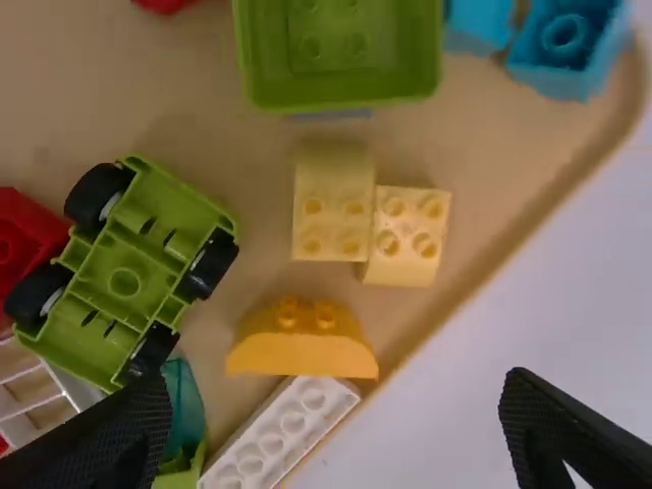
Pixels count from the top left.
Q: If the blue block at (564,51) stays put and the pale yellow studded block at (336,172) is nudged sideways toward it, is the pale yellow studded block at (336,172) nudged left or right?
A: right
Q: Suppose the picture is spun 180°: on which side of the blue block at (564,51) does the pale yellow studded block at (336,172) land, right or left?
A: right
